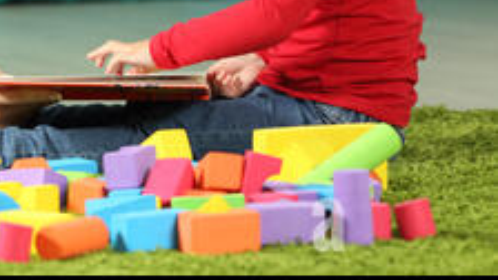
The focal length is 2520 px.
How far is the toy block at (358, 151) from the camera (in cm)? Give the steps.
Edge pixels: (304, 185), (389, 125)
Actual span ≈ 9.6 cm
Apparent span = sqrt((389 - 304)^2 + (185 - 125)^2) = 104 px
Depth = focal length * actual span / apparent span = 2520 * 9.6 / 104 = 232.6 cm
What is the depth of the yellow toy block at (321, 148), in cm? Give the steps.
Edge pixels: (254, 134), (387, 183)
Actual span ≈ 13.5 cm
Apparent span = sqrt((387 - 254)^2 + (183 - 134)^2) = 142 px
Depth = focal length * actual span / apparent span = 2520 * 13.5 / 142 = 239.6 cm
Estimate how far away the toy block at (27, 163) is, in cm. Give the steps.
Edge pixels: (12, 163), (47, 162)
Actual span ≈ 3.4 cm
Apparent span = sqrt((47 - 12)^2 + (163 - 162)^2) = 35 px
Depth = focal length * actual span / apparent span = 2520 * 3.4 / 35 = 244.8 cm
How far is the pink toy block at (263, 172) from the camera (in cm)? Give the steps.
Edge pixels: (249, 151), (249, 198)
Actual span ≈ 4.2 cm
Apparent span = 198 - 151 = 47 px
Depth = focal length * actual span / apparent span = 2520 * 4.2 / 47 = 225.2 cm
